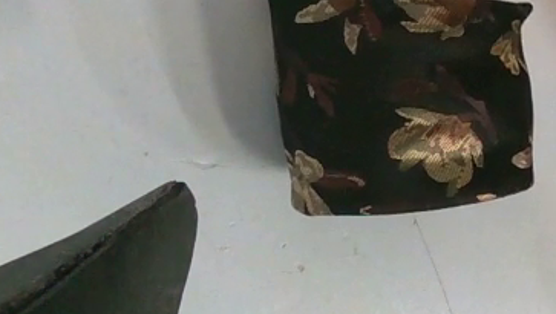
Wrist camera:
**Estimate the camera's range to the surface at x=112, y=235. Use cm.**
11.6 centimeters

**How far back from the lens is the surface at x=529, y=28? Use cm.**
30.1 centimeters

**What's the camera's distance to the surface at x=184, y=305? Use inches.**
8.6 inches

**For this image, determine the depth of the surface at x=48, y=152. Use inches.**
7.8 inches

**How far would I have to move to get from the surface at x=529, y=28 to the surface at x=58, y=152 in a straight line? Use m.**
0.217 meters

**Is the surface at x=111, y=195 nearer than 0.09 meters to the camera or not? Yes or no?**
No

